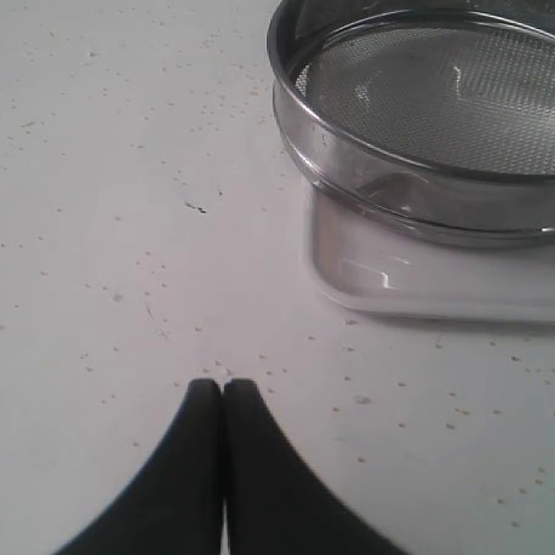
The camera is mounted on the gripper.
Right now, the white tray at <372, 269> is 181mm from the gripper tips.
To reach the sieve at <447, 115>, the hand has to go right.
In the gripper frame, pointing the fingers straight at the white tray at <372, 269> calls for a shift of 74mm right and 30mm down.
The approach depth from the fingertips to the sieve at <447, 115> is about 236mm.
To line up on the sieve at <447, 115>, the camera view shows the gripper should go up.
